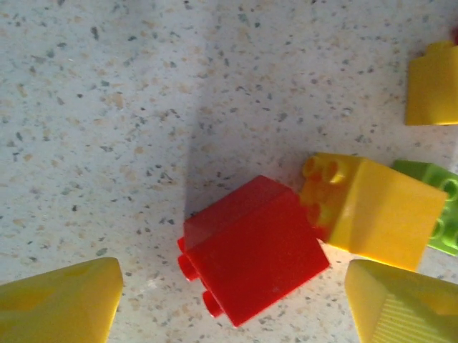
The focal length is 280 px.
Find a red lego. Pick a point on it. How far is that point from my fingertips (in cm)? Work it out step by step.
Where the fingertips would meet: pixel (232, 273), depth: about 9.3 cm
Red lego: pixel (252, 248), depth: about 8.8 cm
Forward = object depth - fingertip depth = 8.8 - 9.3 = -0.5 cm
Right of the fingertips: about 0.6 cm
Down from the fingertips: about -1.0 cm
Total distance = sqrt(forward^2 + right^2 + down^2) = sqrt((-0.5)^2 + 0.6^2 + (-1.0)^2) = 1.3 cm
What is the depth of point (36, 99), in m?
0.098
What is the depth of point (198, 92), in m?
0.108
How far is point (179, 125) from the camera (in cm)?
10.9
